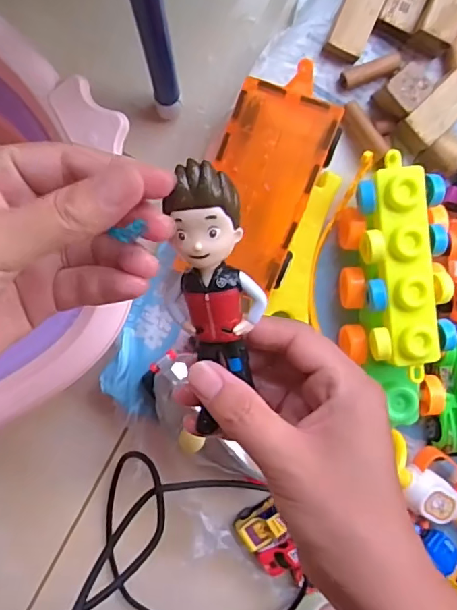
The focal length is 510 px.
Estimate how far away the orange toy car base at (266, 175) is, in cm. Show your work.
Opposite edges: (313, 63), (229, 263)
Actual size ≈ 16.3 cm
Size in pixels = √((313 - 229)² + (263 - 63)²) = 217 px
Depth = focal length × actual size / size in pixels = 510 × 16.3 / 217 = 38.3 cm
